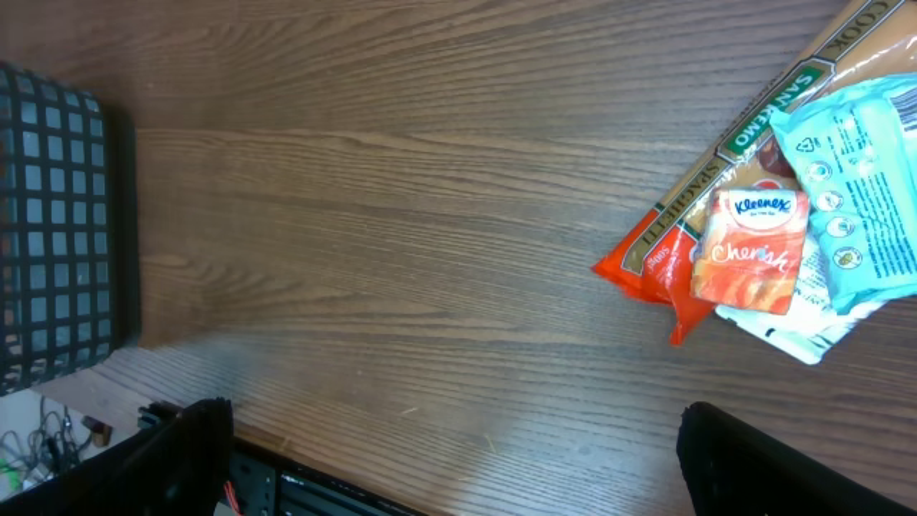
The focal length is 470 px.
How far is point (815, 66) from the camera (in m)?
0.29
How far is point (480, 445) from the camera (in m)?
0.43
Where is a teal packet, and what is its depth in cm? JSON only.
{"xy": [848, 135], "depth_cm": 26.5}
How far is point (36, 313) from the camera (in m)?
0.51
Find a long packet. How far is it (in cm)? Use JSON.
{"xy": [864, 49], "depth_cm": 27.6}
